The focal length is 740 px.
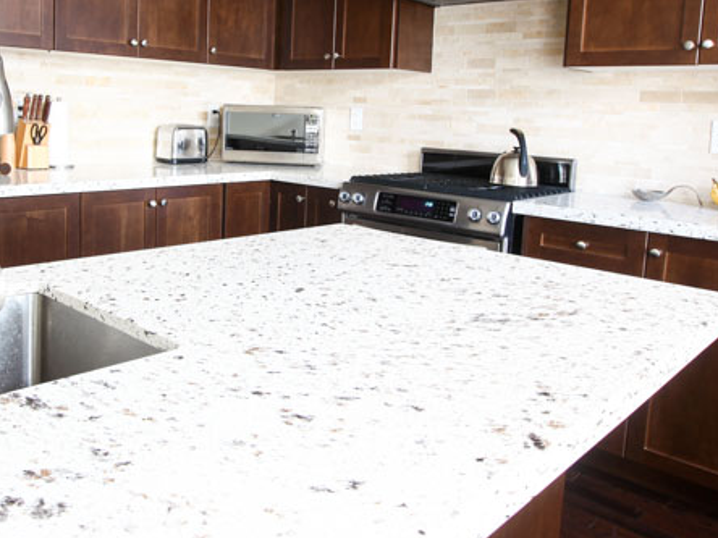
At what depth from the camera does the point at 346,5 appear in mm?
3406

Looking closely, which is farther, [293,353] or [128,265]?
[128,265]

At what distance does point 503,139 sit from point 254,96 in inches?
60.6

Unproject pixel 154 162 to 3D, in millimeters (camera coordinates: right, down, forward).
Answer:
(-1018, -530, 3559)

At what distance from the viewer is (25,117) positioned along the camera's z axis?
9.37 feet

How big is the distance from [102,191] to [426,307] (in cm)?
199

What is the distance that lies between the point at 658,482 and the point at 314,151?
1981 mm

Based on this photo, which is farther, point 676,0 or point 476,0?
point 476,0

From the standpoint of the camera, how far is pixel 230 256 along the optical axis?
137cm

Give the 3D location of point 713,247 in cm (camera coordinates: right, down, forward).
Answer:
(103, -7, 230)

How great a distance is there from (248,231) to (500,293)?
7.52ft

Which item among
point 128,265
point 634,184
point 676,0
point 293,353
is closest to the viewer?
point 293,353

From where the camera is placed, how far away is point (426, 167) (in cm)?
354

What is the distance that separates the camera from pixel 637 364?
921 millimetres

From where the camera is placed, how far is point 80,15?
2.88 meters

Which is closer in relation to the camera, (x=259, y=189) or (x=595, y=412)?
(x=595, y=412)

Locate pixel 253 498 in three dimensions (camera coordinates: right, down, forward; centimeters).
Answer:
(-8, 17, 56)

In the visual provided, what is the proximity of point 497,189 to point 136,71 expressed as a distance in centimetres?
184

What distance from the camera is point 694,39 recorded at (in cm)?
250

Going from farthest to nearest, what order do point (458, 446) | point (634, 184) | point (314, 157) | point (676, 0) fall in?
point (314, 157) > point (634, 184) > point (676, 0) > point (458, 446)

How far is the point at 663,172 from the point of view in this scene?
2925 mm

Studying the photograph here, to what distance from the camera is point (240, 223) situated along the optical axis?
3.36m

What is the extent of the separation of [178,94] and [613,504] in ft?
8.74
